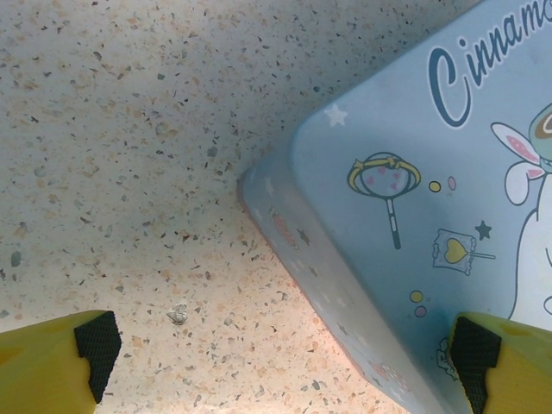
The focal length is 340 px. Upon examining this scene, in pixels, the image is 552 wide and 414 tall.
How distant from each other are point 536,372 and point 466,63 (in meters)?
0.084

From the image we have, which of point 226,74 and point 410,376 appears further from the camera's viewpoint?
point 226,74

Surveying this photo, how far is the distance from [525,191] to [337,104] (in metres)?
0.068

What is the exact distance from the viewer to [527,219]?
0.103m

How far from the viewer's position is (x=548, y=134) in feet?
0.357

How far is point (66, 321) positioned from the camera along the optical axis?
83 millimetres

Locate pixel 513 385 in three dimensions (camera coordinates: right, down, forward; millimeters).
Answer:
(49, 37, 69)

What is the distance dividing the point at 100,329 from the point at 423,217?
91mm

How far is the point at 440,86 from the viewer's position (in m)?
0.097

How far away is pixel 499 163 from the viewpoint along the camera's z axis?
0.100 metres

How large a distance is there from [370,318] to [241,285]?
0.069 m

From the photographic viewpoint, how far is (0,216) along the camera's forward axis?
12.4 cm

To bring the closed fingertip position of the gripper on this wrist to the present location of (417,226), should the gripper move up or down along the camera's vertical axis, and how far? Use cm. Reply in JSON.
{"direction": "up", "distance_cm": 2.9}

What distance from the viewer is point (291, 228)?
0.107m

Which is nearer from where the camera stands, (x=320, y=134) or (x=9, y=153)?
(x=320, y=134)

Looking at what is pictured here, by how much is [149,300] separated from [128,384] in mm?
33

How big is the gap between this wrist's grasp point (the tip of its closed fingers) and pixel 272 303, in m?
0.061

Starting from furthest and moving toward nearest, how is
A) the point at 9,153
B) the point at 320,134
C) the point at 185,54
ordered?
the point at 185,54, the point at 9,153, the point at 320,134

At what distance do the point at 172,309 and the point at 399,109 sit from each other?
115 millimetres

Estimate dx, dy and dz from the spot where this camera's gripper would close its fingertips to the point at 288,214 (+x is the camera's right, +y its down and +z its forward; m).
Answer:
(0.002, -0.032, 0.007)

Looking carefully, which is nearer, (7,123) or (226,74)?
(7,123)

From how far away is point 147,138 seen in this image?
0.142m

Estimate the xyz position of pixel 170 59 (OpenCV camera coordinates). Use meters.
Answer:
(-0.047, -0.065, 0.148)

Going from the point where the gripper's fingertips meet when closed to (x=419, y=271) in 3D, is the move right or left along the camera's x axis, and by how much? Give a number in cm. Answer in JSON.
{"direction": "right", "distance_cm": 3.7}

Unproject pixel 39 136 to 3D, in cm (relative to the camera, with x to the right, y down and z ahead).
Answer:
(-9.2, -2.7, 13.0)

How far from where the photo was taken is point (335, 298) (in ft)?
0.374

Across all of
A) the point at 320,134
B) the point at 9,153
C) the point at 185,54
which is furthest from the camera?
the point at 185,54
